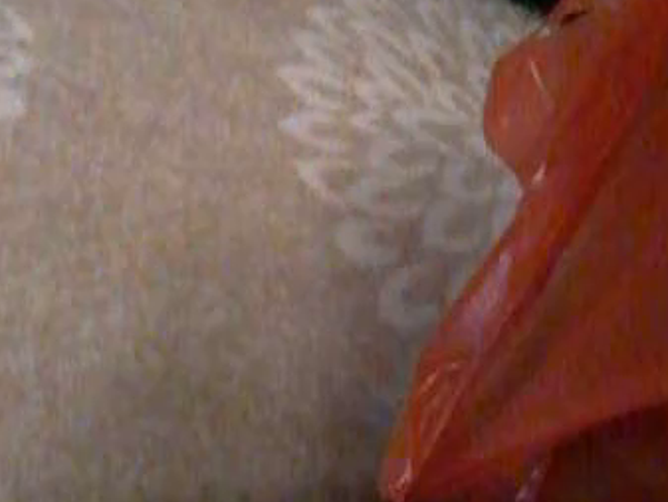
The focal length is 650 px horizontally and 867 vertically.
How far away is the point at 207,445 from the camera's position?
12.66 inches

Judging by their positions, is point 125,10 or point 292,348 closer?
point 292,348

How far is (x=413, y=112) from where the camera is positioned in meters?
0.546

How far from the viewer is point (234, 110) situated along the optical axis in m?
0.475

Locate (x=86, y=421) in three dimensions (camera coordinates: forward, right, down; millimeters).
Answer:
(310, -118, 62)

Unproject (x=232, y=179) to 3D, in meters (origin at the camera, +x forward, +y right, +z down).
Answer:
(0.435, -0.066, -0.035)

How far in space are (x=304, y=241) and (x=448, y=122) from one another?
0.636ft

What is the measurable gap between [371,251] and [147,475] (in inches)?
7.55

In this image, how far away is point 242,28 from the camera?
535 mm

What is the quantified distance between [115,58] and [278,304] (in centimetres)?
19.1

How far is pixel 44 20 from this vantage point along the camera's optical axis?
18.30 inches

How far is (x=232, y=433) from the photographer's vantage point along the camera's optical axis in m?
0.330

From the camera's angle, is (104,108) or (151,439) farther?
(104,108)

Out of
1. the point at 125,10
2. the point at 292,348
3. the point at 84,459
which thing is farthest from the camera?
the point at 125,10

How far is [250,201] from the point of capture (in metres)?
0.428

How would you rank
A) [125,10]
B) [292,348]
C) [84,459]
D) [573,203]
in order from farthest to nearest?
[125,10], [292,348], [84,459], [573,203]

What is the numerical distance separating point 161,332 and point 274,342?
62 millimetres

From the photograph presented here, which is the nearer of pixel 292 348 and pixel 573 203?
pixel 573 203

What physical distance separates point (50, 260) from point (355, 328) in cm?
17.4

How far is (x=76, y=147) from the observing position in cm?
40.7

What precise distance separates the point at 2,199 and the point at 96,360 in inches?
3.84

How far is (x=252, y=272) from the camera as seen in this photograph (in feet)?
1.291

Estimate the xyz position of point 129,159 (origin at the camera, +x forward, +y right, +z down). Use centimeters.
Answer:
(41.5, -12.7, -4.2)
